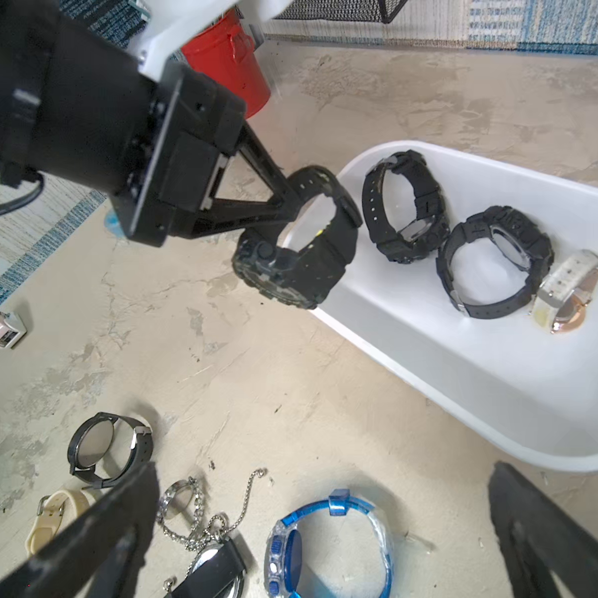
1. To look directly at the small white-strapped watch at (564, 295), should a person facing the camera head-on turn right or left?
left
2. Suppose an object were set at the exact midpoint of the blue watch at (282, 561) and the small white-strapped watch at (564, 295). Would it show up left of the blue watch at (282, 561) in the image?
no
